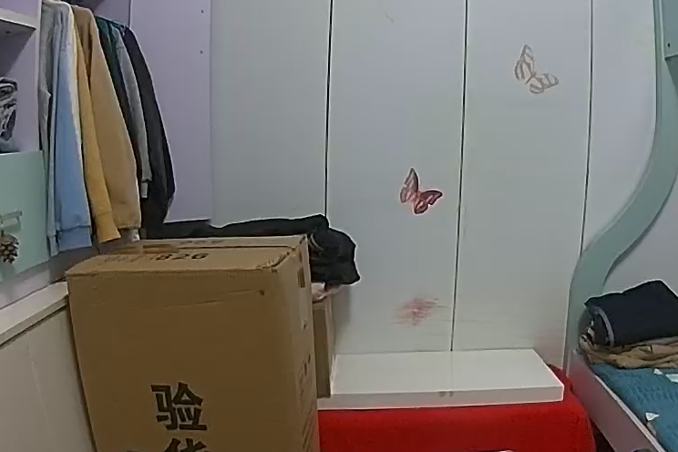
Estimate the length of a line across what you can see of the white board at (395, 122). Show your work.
Real size ≈ 39.8 cm
Edges: (327, 120), (461, 125)
Apparent size = √((461 − 327)² + (125 − 120)²) = 134 px
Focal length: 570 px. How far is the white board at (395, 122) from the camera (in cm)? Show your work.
Depth = focal length × real size ÷ apparent size = 570 × 39.8 ÷ 134 = 169.3 cm
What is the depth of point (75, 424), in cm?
99.9
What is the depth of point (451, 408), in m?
1.50
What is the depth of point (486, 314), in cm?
178.8
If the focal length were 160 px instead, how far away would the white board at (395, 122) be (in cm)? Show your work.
Depth = focal length × real size ÷ apparent size = 160 × 39.8 ÷ 134 = 47.5 cm
